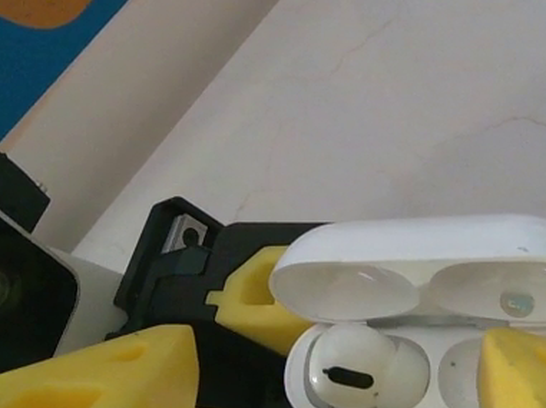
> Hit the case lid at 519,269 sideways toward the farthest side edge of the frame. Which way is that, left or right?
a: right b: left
b
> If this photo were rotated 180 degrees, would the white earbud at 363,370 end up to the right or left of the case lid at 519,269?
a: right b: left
a
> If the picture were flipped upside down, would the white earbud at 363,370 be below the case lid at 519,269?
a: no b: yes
a
